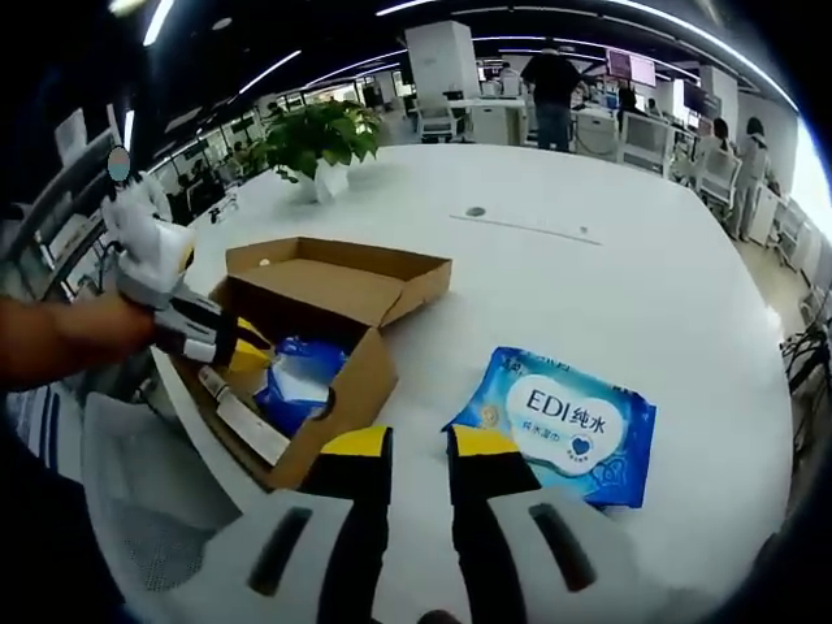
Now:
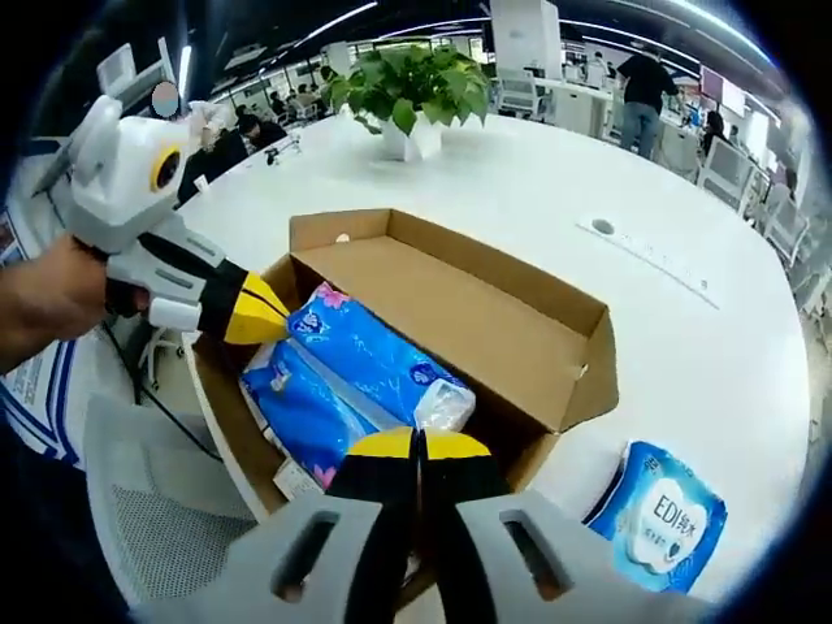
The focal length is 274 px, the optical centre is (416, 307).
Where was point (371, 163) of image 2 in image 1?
[293, 208]
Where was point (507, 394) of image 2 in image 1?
[345, 312]
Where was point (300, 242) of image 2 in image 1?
[234, 266]
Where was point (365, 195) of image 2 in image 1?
[288, 234]
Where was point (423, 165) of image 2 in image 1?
[334, 202]
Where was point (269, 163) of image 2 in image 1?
[213, 221]
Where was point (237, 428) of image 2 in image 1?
[196, 389]
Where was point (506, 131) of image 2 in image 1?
[407, 158]
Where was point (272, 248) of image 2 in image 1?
hidden
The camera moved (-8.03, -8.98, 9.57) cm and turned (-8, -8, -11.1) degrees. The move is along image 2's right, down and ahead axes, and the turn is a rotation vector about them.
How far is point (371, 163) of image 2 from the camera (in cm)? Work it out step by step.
In image 1: (293, 208)
Lens distortion: too large to triangulate
Depth ≈ 63.1 cm
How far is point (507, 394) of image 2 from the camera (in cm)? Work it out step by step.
In image 1: (345, 312)
Lens distortion: small
Corrected for the turn = (345, 312) rotated by (8, 8, 11.1) degrees = (388, 264)
Disparity in y = 264 - 394 = -130 px
Pixels from centre = 264 - 307 = -43 px
Depth = (focal length * move down - pixels from centre * move ahead) / disparity = (274 * (-8.98) - (-43) * 9.57) / (-130) = (-2460.52 - (-411.51)) / (-130) = -2049.01 / (-130) = 15.8 cm
